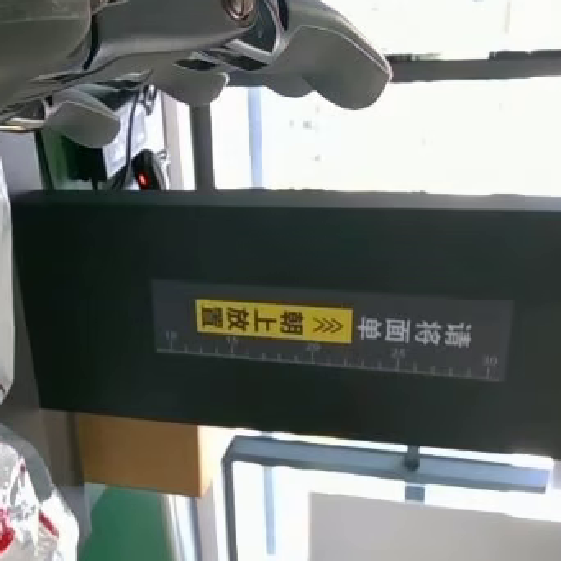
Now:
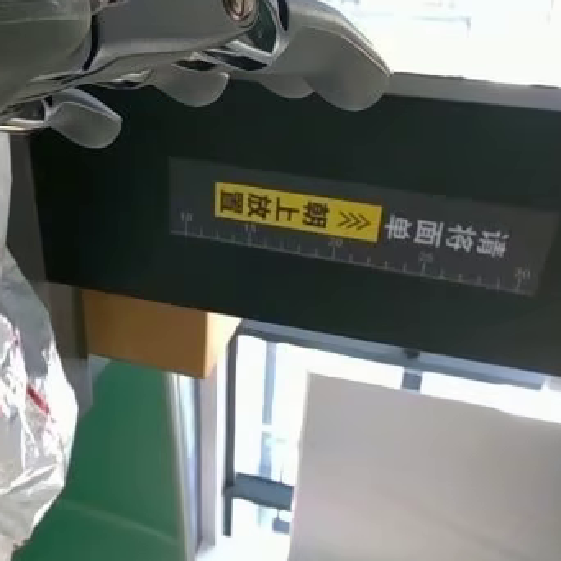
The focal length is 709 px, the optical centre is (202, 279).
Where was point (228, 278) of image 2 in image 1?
[215, 389]
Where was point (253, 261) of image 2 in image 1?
[238, 372]
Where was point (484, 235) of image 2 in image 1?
[449, 328]
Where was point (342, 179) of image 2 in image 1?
[313, 288]
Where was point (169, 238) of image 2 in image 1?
[156, 357]
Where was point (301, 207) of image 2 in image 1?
[277, 317]
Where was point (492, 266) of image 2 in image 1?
[461, 356]
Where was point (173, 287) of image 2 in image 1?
[163, 404]
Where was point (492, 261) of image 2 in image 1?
[460, 352]
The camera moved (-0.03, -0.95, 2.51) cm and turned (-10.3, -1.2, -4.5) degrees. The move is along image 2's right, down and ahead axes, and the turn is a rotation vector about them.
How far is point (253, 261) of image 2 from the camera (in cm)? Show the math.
Match in image 1: (238, 372)
Lens distortion: small
Corrected for the turn = (238, 372) rotated by (10.3, 1.2, 4.5) degrees = (250, 247)
Shift in y = 247 − 261 = -14 px
Pixels from centre = 247 − 279 = -32 px
Depth = (focal length × move down − pixels from centre × move ahead) / shift = (709 × (-0.95) − (-32) × 2.51) / (-14) = (-673.55 − (-80.32)) / (-14) = -593.23 / (-14) = 42.4 cm
